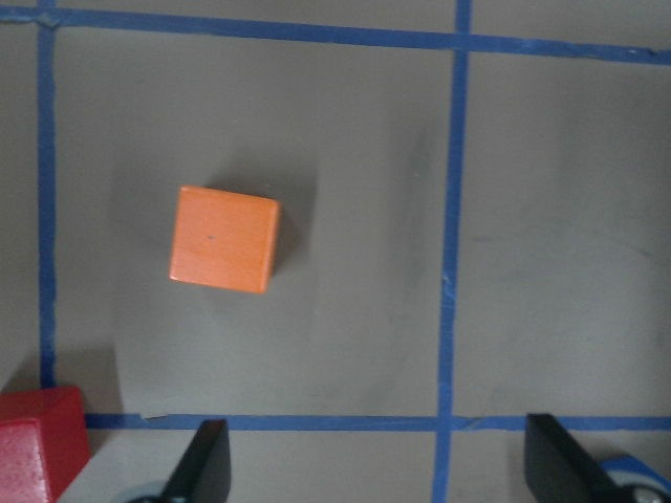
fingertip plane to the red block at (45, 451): 0.09 metres
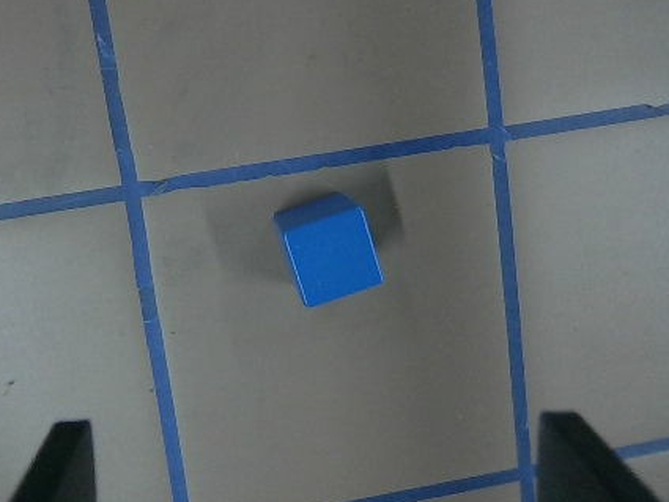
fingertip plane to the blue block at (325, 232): 0.26 metres
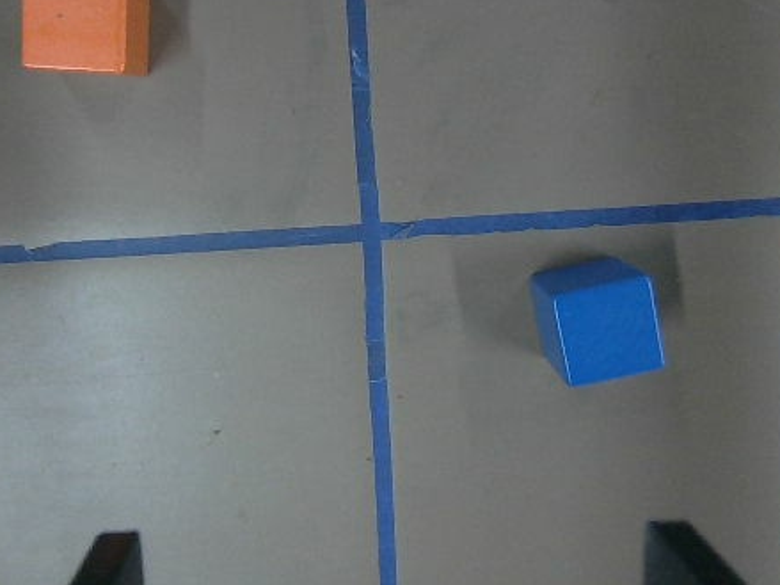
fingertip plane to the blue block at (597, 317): 0.24 metres
